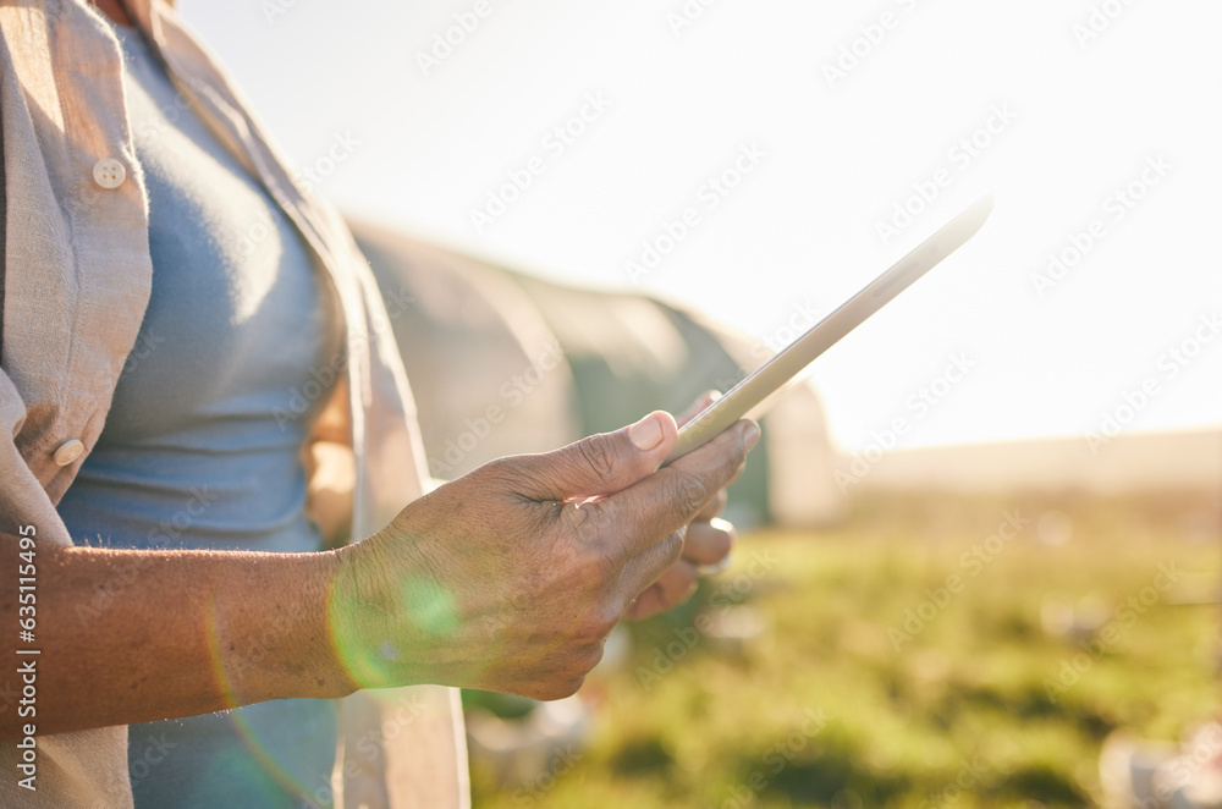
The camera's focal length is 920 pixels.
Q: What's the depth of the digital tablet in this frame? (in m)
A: 0.350 m
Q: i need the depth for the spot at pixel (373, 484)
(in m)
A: 0.486 m
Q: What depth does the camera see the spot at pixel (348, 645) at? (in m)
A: 0.298 m
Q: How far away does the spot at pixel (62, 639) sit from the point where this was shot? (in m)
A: 0.269 m
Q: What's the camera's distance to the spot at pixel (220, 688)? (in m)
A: 0.290 m
